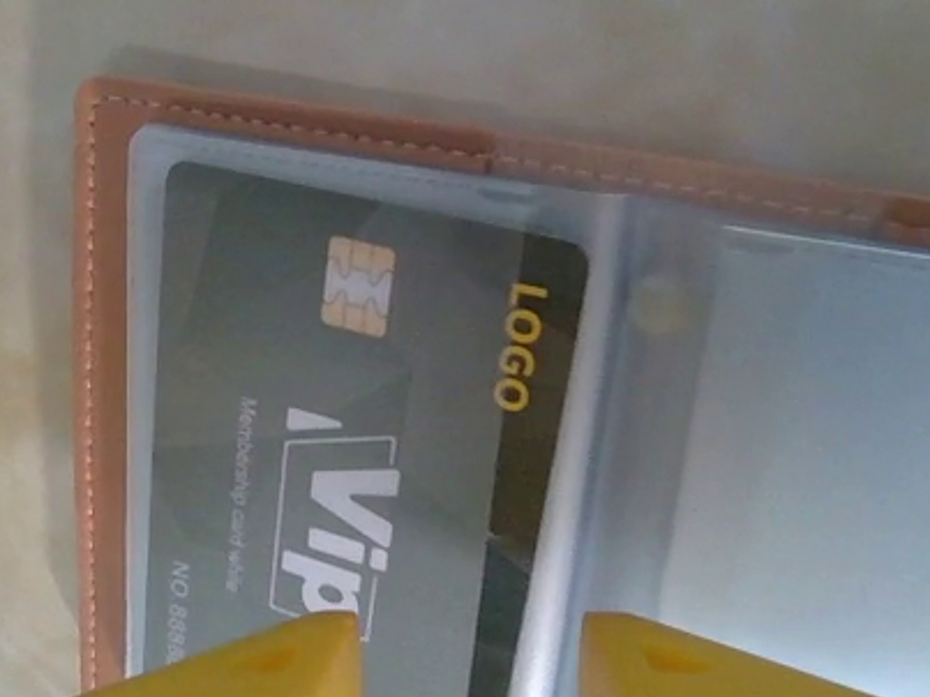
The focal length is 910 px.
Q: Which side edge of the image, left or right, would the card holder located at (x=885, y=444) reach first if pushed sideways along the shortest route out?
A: right
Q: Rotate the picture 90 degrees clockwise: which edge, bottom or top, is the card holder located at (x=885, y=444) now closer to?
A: bottom
